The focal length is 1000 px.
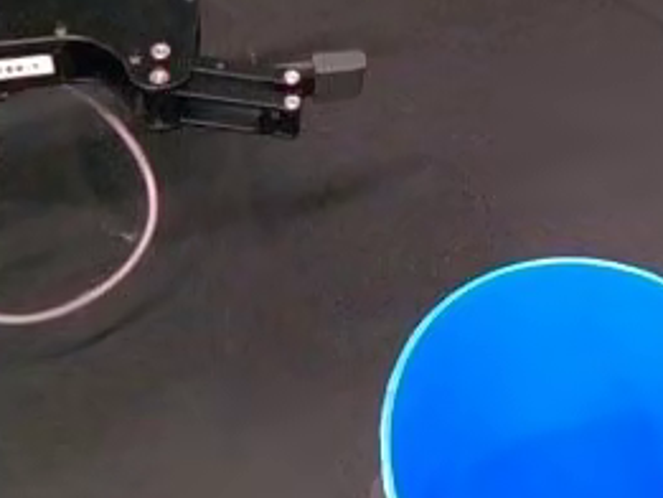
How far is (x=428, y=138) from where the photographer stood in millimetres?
475

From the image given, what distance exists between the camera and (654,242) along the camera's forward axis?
417mm

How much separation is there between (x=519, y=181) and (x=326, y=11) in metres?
0.171

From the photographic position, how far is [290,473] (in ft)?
1.163

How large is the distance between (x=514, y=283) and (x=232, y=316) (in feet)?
0.830

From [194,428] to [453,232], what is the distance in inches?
5.35

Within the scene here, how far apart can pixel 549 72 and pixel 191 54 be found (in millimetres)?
237

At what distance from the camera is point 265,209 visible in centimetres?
44.8

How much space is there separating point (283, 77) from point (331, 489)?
140 mm

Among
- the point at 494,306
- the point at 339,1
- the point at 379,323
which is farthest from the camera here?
the point at 339,1

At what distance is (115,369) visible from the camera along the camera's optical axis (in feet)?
1.287

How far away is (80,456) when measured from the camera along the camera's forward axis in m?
0.368

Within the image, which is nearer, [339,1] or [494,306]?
[494,306]

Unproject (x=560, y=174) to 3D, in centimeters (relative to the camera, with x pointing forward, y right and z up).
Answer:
(45.2, 10.5, 3.4)

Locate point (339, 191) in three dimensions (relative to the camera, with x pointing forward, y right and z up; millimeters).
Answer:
(453, 4, 26)

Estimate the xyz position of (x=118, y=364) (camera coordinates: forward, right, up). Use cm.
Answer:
(39.4, -7.8, -4.3)

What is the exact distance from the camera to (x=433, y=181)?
1.490 ft

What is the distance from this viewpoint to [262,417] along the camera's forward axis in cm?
37.2

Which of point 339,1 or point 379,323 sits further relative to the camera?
point 339,1

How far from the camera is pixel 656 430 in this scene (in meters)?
0.172

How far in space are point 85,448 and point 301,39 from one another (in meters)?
0.258

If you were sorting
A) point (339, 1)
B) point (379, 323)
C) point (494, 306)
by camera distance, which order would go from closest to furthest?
point (494, 306), point (379, 323), point (339, 1)
